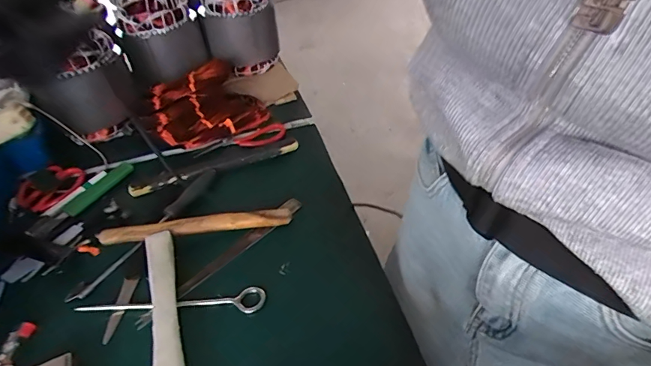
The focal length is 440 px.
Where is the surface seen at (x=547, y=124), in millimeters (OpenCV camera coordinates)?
(129, -34, 257)

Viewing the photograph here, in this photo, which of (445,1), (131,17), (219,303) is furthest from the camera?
(131,17)

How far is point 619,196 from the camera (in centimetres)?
22.7

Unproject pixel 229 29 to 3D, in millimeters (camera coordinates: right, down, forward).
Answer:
(-188, -299, 866)

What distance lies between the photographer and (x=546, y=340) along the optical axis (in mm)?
342

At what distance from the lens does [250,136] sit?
2.446ft

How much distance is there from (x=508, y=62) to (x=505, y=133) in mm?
69

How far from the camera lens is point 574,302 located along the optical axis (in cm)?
30.4

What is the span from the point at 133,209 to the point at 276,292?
10.14 inches

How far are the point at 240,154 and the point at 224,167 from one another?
0.121 ft

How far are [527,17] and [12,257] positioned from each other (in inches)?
25.37

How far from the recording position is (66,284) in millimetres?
548

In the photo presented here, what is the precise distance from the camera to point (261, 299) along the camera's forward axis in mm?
516

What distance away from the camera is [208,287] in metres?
0.531

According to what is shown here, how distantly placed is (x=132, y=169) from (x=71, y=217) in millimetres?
113

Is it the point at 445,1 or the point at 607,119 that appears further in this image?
the point at 445,1

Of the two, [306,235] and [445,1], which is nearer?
[445,1]

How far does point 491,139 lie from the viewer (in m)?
0.258

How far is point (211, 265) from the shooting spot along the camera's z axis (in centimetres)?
56.5

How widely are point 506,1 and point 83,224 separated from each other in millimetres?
618

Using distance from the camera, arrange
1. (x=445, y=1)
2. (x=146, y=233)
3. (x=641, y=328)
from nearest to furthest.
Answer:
1. (x=445, y=1)
2. (x=641, y=328)
3. (x=146, y=233)

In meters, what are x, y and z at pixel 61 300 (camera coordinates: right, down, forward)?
(-0.315, 0.140, 0.531)
